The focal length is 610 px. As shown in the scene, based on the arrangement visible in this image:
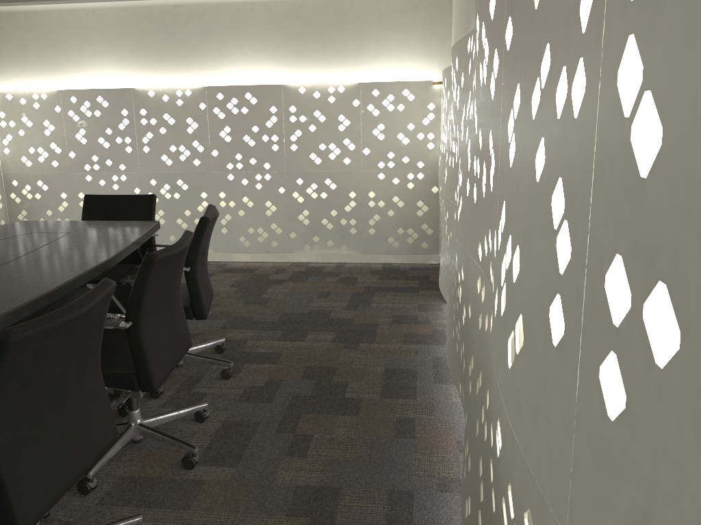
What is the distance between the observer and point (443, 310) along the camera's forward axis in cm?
368

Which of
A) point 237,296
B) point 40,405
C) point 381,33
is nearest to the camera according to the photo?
point 40,405

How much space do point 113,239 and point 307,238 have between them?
7.71ft

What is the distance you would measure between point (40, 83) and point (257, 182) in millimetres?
1972

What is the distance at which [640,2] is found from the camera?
0.37 metres

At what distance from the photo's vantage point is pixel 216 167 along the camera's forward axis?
4.78 meters

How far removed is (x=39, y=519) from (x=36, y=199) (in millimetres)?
4323

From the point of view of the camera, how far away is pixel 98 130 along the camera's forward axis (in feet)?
15.8

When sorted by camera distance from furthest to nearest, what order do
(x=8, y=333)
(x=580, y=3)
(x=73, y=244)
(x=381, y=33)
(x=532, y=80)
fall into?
(x=381, y=33)
(x=73, y=244)
(x=8, y=333)
(x=532, y=80)
(x=580, y=3)

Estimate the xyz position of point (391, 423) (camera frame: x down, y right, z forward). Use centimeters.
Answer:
(62, 16, 232)

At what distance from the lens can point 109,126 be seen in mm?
4798

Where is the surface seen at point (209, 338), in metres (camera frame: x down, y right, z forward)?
(0.41, -0.76, 3.28)

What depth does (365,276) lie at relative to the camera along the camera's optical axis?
14.8 feet

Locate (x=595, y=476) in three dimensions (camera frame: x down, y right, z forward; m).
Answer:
(0.17, 0.19, 0.48)

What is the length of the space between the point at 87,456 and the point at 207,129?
361 cm

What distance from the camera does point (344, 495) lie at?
188 centimetres

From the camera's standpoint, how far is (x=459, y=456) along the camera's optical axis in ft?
6.85

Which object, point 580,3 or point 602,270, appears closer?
point 602,270

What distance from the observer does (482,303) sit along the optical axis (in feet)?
4.93

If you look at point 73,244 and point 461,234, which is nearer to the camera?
point 461,234

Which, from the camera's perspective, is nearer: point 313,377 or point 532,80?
point 532,80

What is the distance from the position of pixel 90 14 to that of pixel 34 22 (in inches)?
18.9

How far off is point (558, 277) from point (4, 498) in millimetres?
1193
